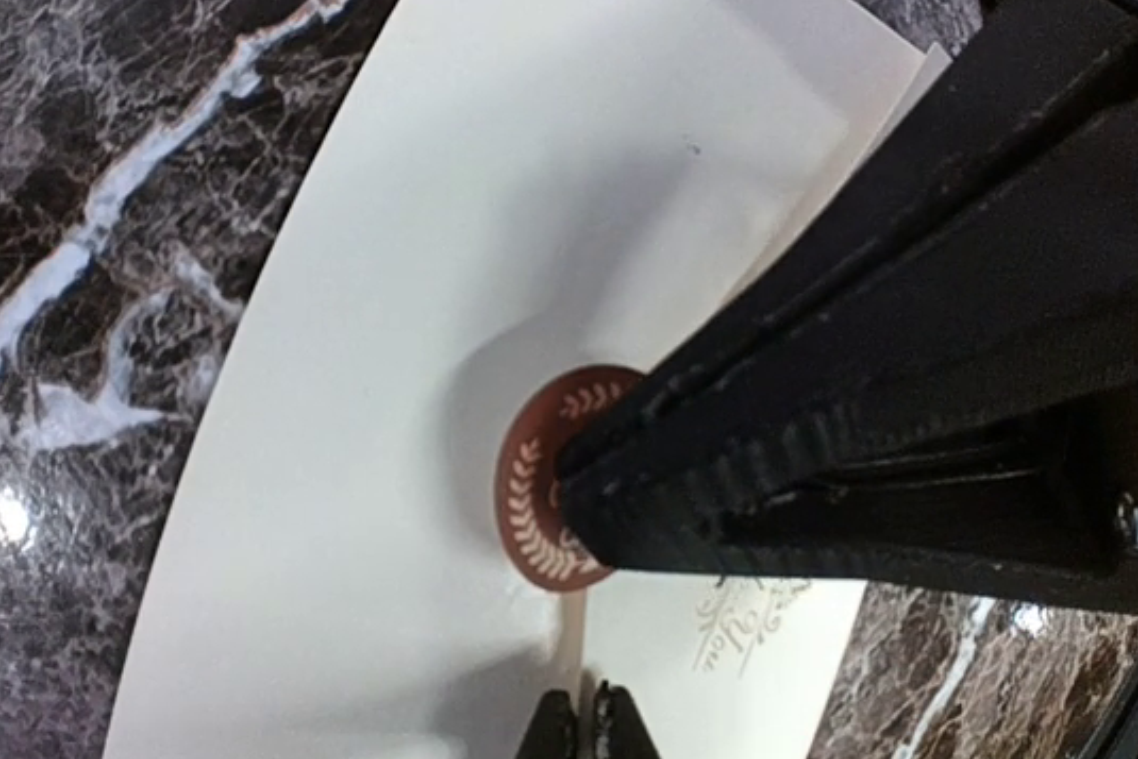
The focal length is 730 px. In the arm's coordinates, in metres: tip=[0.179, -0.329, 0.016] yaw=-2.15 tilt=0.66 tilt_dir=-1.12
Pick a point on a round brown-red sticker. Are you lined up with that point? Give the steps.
Round brown-red sticker: pixel (547, 551)
Going straight down, the gripper lands at: (572, 705)
Error right in the picture ≈ -0.008 m
Error up in the picture ≈ 0.026 m
Picture right, in the arm's axes = (cos(yaw), sin(yaw)) = (cos(-2.15), sin(-2.15)) = (-0.547, -0.837)
Picture up, in the arm's axes = (-sin(yaw), cos(yaw)) = (0.837, -0.547)
Move = error right · picture right + error up · picture up = -0.008 · (-0.547, -0.837) + 0.026 · (0.837, -0.547) = (0.026, -0.008) m
Target = tip + move = (0.179, -0.329) + (0.026, -0.008) = (0.205, -0.337) m
Distance to move = √(0.026² + (-0.008)²) = 0.027 m
Lined up (within 0.02 m)? 0.027 ≥ 0.02, so no
